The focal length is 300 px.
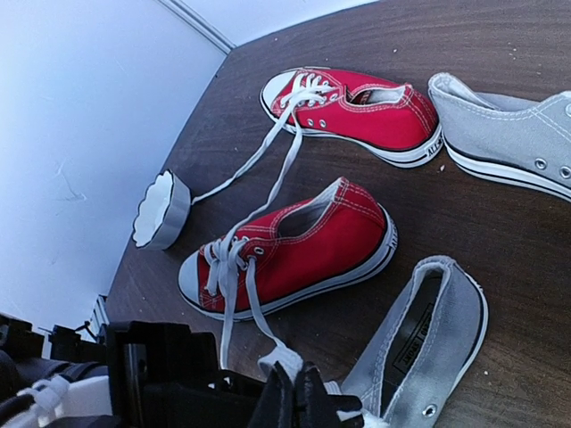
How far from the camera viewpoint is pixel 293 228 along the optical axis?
0.780 ft

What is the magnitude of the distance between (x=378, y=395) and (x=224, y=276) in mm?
176

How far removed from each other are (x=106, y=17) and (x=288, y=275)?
704 millimetres

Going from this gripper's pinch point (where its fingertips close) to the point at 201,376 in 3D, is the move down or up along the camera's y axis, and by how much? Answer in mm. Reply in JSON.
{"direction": "down", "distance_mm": 30}

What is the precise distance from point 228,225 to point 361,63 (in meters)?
0.267

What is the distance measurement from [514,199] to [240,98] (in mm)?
463

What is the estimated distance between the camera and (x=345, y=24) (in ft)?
1.326

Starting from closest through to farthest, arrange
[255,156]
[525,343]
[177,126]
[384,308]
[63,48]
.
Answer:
[525,343] < [384,308] < [255,156] < [63,48] < [177,126]

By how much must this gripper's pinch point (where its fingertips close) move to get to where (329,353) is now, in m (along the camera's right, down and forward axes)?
(0.031, 0.061, 0.135)

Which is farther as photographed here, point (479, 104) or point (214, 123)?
point (214, 123)

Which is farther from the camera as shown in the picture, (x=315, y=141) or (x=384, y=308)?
(x=315, y=141)

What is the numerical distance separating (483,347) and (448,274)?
0.273 feet

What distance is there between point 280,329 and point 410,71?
11.64 inches

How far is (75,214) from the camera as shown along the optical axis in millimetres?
565

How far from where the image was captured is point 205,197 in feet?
1.455

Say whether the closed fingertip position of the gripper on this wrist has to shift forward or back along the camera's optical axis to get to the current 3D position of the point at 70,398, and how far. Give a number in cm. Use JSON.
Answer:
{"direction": "back", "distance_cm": 2.1}

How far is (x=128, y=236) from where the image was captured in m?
0.662

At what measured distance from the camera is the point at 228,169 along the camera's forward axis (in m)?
0.437

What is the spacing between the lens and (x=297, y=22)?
0.526 metres

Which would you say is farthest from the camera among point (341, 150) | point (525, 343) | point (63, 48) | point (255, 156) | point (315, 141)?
point (63, 48)

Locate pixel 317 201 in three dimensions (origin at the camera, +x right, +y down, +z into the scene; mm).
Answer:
(19, -7, 211)

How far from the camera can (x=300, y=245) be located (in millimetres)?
237

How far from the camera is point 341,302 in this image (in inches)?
9.44

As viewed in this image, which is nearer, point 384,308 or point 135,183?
point 384,308

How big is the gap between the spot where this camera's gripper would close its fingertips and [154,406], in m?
0.062

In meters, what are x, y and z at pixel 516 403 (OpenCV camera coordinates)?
(0.141, 0.120, 0.125)

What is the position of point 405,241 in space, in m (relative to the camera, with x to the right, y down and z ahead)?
(0.090, 0.023, 0.225)
